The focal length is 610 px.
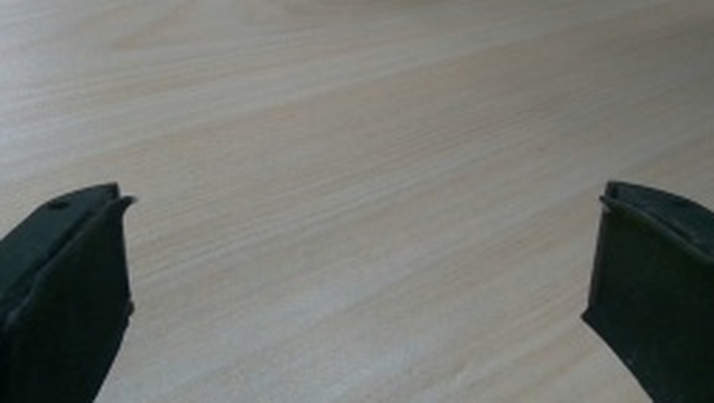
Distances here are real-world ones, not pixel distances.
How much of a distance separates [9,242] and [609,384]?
0.15m

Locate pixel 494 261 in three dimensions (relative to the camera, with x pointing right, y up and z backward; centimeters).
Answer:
(4.1, -1.8, -18.6)

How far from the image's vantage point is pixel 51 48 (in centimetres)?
21.0

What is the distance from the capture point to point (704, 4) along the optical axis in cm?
35.5

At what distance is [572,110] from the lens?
25.1 cm

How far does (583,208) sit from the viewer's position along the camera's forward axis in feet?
0.69

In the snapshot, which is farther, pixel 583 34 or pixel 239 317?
pixel 583 34

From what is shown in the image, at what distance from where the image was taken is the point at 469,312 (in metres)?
0.17

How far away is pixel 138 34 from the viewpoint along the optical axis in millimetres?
227

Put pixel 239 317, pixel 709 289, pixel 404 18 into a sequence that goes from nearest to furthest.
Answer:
pixel 709 289 → pixel 239 317 → pixel 404 18

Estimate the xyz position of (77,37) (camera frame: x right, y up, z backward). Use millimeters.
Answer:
(-105, 61, -217)

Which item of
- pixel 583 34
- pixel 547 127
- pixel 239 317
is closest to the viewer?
pixel 239 317

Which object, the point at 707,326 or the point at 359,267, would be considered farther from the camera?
the point at 359,267

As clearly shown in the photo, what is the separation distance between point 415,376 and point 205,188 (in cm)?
8.1

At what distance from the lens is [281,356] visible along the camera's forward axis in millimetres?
149

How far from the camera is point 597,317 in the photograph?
0.10m

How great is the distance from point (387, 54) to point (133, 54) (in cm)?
10.2

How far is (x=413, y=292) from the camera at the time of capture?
0.17 m

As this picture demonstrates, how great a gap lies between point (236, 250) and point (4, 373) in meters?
0.11

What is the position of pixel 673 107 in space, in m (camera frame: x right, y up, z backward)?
(0.136, 0.041, -0.269)

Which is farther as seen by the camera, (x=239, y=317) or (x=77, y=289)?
(x=239, y=317)

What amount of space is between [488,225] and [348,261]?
1.97 inches

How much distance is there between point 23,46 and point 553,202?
7.65 inches
